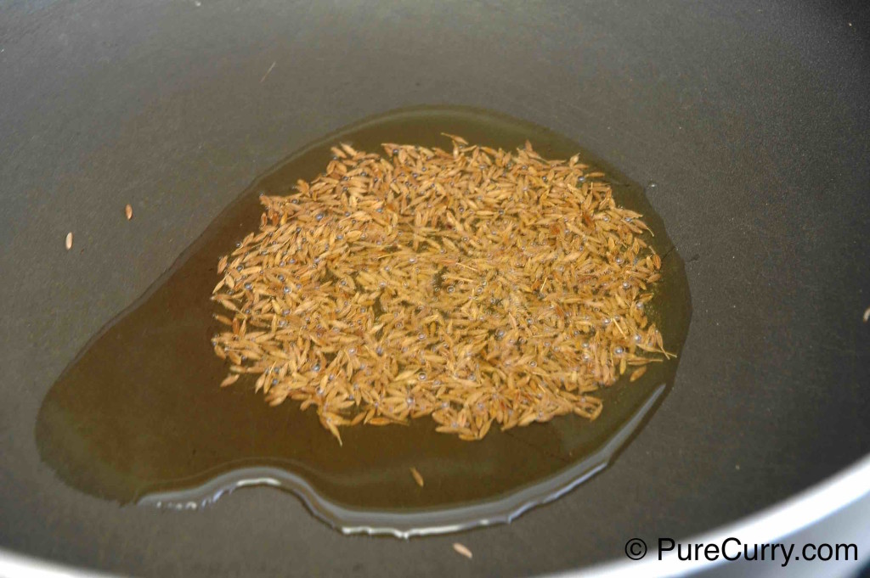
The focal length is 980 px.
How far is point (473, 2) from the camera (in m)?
0.26
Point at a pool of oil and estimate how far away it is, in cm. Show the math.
Pixel: (245, 440)
Endpoints: (36, 430), (683, 336)
Size in pixels = sqrt((683 - 36)**2 + (430 - 336)**2) = 654 px
Actual size ~ 13.0 cm
Depth = focal length * actual size / size in pixels = 980 * 13.0 / 654 = 19.5 cm
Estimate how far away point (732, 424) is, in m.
0.19
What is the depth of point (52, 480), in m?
0.19
